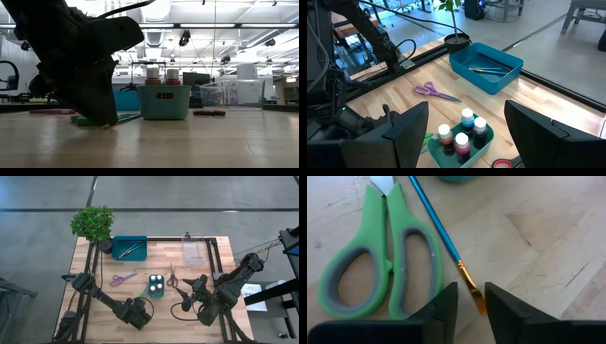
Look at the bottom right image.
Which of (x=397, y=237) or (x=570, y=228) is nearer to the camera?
(x=397, y=237)

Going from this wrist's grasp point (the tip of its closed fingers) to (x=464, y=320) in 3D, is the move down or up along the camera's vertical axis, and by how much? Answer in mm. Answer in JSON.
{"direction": "down", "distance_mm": 18}

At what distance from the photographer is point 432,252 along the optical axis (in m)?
0.096

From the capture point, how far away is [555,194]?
0.120 metres

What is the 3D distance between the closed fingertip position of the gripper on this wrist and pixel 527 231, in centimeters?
5.8

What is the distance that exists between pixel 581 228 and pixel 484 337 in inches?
4.39

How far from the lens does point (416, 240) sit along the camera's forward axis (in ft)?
0.320

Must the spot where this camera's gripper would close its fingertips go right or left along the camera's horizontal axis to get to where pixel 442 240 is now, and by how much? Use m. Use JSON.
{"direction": "left", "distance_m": 0.020}

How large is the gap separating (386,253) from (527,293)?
0.311 feet

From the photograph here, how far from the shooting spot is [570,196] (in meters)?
0.121

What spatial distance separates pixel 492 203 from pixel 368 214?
8.3 centimetres

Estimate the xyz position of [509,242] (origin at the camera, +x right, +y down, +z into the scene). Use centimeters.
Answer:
(3.6, -1.3, 10.7)

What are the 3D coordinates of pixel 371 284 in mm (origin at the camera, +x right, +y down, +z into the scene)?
(-49, 13, 84)

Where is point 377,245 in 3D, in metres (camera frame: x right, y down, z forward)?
(-0.047, -0.009, 0.088)

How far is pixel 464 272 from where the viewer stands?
0.099 meters

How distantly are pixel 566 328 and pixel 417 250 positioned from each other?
0.271 ft

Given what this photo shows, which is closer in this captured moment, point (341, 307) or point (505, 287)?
point (341, 307)

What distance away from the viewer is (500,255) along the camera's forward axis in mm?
104

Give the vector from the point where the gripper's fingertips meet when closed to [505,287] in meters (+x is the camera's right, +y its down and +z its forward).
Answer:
(0.022, -0.001, -0.008)

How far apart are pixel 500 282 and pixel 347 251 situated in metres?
0.094

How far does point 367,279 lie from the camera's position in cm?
8.5

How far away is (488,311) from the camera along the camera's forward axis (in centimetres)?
9.4

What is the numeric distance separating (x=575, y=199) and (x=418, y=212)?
0.125 metres

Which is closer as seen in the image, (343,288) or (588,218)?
(343,288)

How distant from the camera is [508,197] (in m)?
0.113
